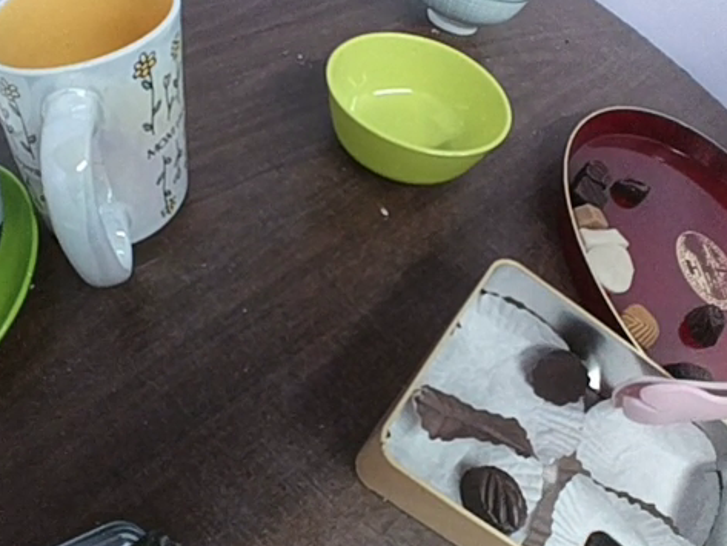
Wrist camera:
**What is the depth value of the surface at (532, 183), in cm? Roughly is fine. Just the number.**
34

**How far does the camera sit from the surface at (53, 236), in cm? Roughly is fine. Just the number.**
25

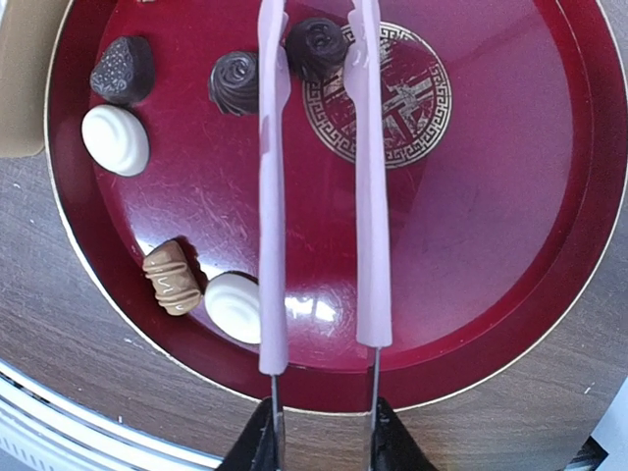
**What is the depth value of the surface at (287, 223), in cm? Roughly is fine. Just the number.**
15

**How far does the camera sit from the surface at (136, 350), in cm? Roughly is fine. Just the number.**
16

